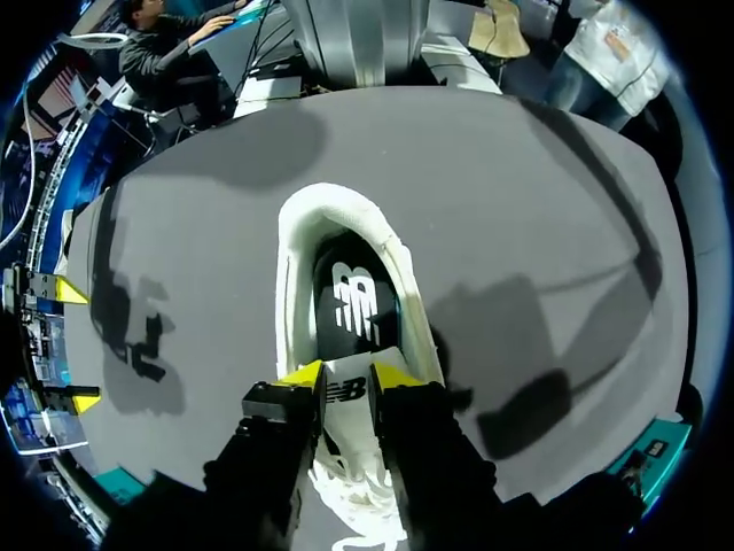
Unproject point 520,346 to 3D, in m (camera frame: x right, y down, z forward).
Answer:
(0.151, 0.067, 0.184)

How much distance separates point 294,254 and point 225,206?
6.98 inches

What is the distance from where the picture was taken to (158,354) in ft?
0.70

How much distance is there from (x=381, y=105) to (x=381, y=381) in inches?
11.50

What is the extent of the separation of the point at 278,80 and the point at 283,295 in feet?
2.59

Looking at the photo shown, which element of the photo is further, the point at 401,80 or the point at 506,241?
the point at 401,80

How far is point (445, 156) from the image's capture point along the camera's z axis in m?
0.22

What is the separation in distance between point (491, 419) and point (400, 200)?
0.747ft

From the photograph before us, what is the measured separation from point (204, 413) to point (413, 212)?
30.7 cm

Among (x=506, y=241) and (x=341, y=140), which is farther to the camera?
(x=341, y=140)

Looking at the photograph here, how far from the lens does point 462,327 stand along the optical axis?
19.3 cm

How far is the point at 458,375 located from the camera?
186 millimetres

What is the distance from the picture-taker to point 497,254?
20.1 cm

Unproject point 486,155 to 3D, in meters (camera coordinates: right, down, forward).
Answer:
(0.143, -0.133, 0.220)

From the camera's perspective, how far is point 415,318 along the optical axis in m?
0.11

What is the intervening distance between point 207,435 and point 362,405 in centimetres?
21.9

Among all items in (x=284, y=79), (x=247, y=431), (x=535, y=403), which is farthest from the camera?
(x=284, y=79)

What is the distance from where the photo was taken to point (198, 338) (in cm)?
21.2

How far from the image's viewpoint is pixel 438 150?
0.23 meters

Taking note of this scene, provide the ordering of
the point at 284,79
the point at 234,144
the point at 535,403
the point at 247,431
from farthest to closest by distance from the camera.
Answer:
the point at 284,79
the point at 234,144
the point at 535,403
the point at 247,431

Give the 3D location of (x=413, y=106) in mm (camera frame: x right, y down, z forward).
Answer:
(67, -205, 239)

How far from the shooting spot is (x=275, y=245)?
0.725ft

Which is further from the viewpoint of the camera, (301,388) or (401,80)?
(401,80)
